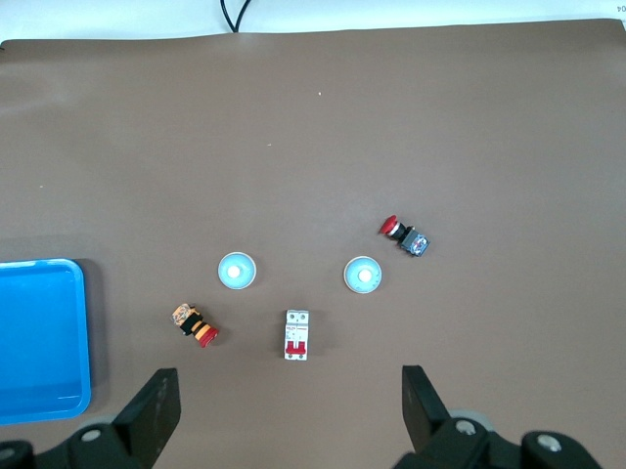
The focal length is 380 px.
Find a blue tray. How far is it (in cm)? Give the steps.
Position in the image: (44, 351)
Edges: (45, 260), (45, 419)
Span in pixels = 419 − 260 = 159 px
Real span ≈ 25.8 cm
Depth = focal length × real span ÷ span in pixels = 380 × 25.8 ÷ 159 = 61.7 cm
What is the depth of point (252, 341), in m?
0.651
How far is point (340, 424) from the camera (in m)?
0.648
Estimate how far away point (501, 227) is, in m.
0.665
